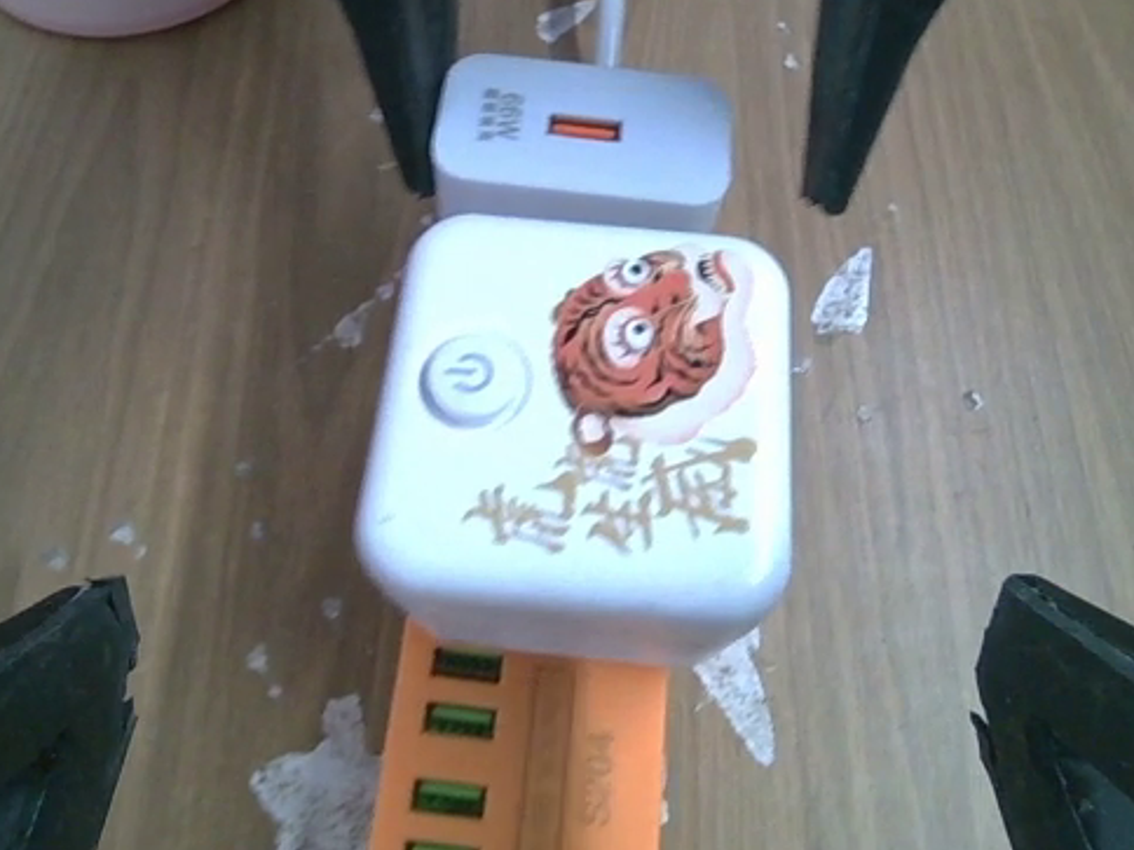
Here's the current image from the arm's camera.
<question>If the tiger-sticker gadget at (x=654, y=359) and the power button at (x=472, y=373) were moved into a crowded drawer, which would need the smaller clear patch, the tiger-sticker gadget or the power button at (x=472, y=373)?</question>
<answer>the power button</answer>
<question>If this photo were rotated 90 degrees clockwise, would the tiger-sticker gadget be above or below the power button at (x=472, y=373)?</question>
<answer>below</answer>
<question>If the wrist rolled 180 degrees so the camera is upside down, would the power button at (x=472, y=373) show up to the left or right of the tiger-sticker gadget?</question>
<answer>right</answer>
<question>Which of the tiger-sticker gadget or the power button at (x=472, y=373) could be photographed in full against the smaller backdrop?</question>
<answer>the power button</answer>
